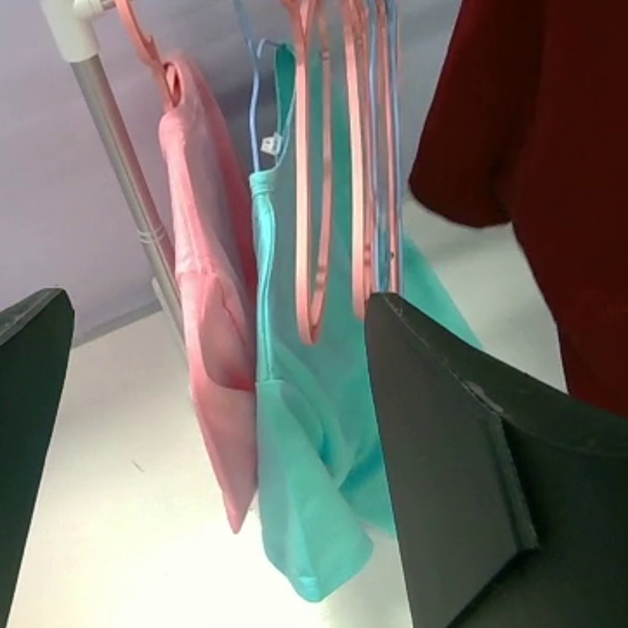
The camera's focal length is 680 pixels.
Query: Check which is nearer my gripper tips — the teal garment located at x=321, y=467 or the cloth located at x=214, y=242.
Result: cloth
